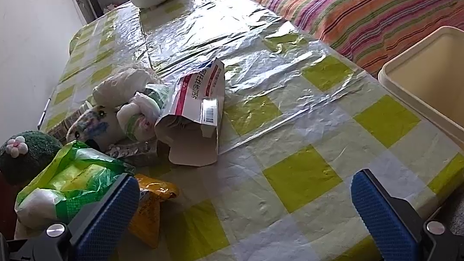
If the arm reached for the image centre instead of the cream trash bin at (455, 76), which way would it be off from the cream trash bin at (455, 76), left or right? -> left
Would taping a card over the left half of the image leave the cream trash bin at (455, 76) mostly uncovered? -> yes
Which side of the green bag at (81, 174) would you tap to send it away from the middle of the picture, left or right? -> right
